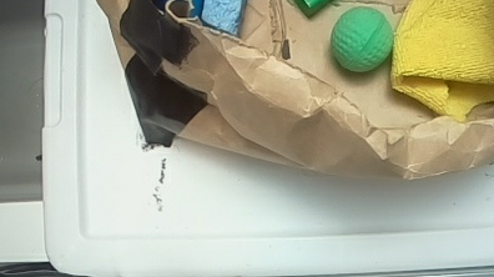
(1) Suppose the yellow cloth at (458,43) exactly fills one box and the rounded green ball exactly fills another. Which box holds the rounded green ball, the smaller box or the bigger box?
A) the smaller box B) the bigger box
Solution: A
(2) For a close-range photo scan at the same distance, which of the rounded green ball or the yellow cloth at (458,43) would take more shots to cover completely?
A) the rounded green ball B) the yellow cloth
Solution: B
